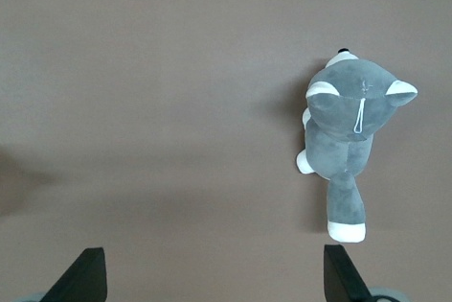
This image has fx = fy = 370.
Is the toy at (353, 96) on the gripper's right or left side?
For the toy at (353, 96), it's right.
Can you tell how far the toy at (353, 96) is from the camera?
It's 18.2 inches away.
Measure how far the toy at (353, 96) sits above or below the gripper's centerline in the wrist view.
2.0 inches up relative to the gripper axis.
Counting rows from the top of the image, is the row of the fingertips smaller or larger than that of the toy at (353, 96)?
The row number is larger for the fingertips.
